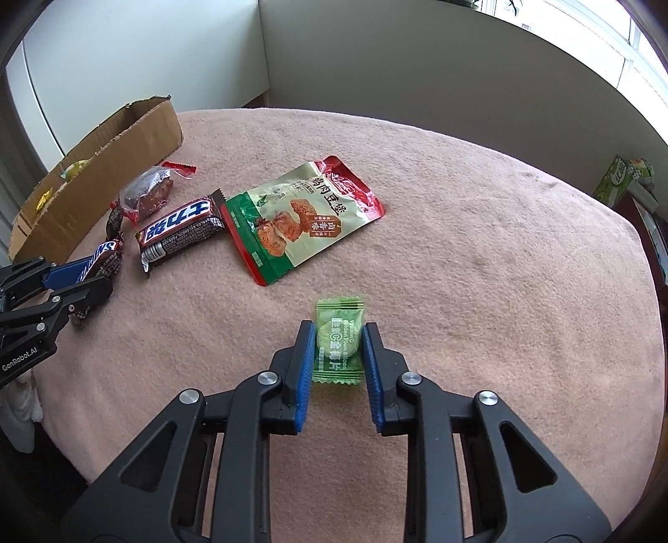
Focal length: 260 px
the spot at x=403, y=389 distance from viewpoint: 7 cm.
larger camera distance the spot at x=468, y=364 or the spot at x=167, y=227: The spot at x=167, y=227.
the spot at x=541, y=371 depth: 11 cm.
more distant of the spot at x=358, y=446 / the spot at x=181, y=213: The spot at x=181, y=213.
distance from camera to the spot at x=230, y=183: 20 cm.
